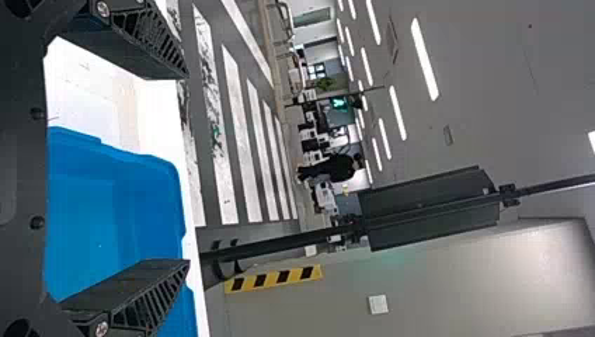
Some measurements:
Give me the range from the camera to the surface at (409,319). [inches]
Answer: The camera is 86.4 inches from the surface at (409,319).
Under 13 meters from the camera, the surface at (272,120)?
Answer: Yes.
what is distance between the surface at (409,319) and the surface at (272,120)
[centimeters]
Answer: It comes to 458.6 centimeters.
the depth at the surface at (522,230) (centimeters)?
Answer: 216.9 centimeters or so.
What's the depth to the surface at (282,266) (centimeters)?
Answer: It's roughly 256.0 centimeters from the lens.
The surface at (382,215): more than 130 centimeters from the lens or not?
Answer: Yes.
